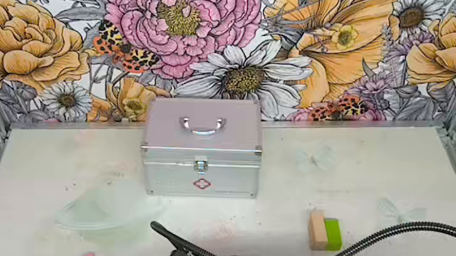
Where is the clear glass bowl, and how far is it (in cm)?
(113, 218), 106.7 cm
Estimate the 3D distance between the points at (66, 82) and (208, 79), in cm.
34.8
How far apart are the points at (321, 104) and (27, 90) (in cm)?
74.6
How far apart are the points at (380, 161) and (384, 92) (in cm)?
17.9
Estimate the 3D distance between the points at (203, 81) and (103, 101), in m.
0.26
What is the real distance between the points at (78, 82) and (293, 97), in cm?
54.0
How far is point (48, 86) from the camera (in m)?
1.19
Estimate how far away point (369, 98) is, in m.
1.23
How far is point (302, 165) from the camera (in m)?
1.15
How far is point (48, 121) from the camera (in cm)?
127.4
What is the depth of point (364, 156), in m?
1.19
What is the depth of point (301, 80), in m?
1.17
